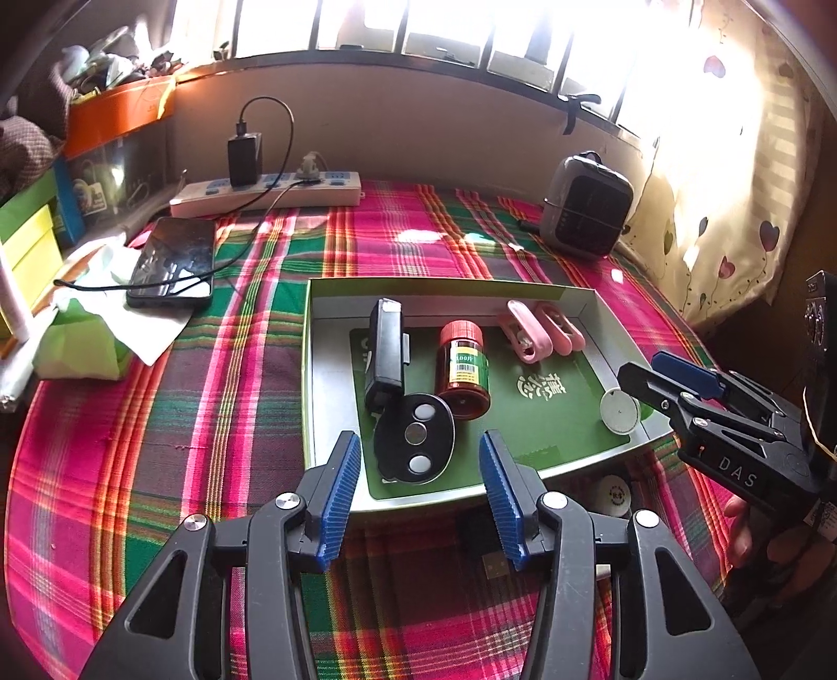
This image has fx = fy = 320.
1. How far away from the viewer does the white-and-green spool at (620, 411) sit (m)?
It's about 0.192 metres away.
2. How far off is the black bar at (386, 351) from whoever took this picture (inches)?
The depth is 6.9 inches.
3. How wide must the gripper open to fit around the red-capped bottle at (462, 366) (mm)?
Around 29 millimetres across.
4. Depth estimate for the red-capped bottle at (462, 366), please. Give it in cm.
Close to 17.1 centimetres.
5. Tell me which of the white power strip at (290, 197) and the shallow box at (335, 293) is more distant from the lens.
The white power strip, by depth.
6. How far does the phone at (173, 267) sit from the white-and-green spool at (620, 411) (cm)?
Best guess: 36.5 centimetres.
